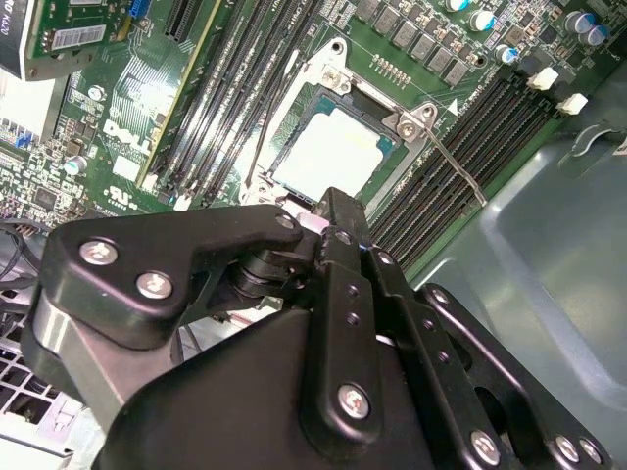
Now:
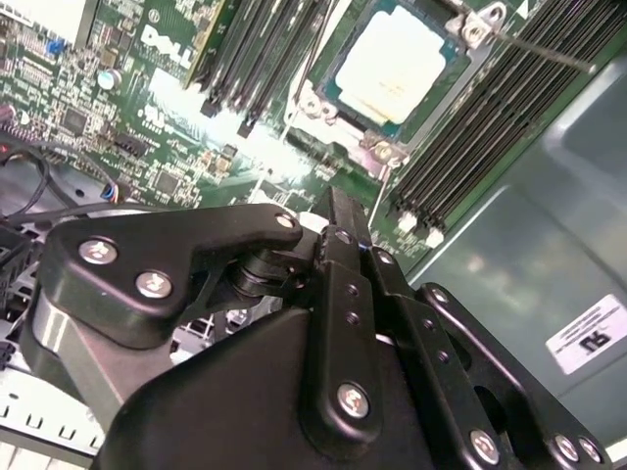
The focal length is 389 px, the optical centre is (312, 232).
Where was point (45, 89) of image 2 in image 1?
[17, 172]
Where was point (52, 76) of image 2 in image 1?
[23, 161]
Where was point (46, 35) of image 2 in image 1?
[16, 129]
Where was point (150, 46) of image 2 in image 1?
[112, 136]
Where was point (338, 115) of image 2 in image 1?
[287, 197]
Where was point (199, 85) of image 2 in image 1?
[156, 176]
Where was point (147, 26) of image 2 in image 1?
[108, 121]
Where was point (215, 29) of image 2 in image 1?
[164, 137]
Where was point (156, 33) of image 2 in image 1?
[116, 126]
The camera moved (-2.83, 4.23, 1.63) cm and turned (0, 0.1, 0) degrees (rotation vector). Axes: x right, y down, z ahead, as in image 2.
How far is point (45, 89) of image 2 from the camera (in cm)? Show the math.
Same point in image 1: (17, 172)
Lens distortion: small
With the camera's turn undone = (17, 172) rotated by (0, -0.1, 0) degrees = (16, 172)
Parallax in y = 172 − 89 = 83 px
Pixels from centre = 172 − 232 = -60 px
Depth = (focal length × move down − pixels from centre × move ahead) / parallax = (389 × 4.23 − (-60) × 1.63) / 83 = (1645.47 − (-97.8)) / 83 = 1743.27 / 83 = 21.0 cm
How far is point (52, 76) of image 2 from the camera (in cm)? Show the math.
Same point in image 1: (23, 161)
Lens distortion: small
With the camera's turn undone = (23, 161) rotated by (0, -0.1, 0) degrees = (22, 161)
Parallax in y = 161 − 76 = 85 px
Pixels from centre = 161 − 232 = -71 px
Depth = (focal length × move down − pixels from centre × move ahead) / parallax = (389 × 4.23 − (-71) × 1.63) / 85 = (1645.47 − (-115.73)) / 85 = 1761.2 / 85 = 20.7 cm
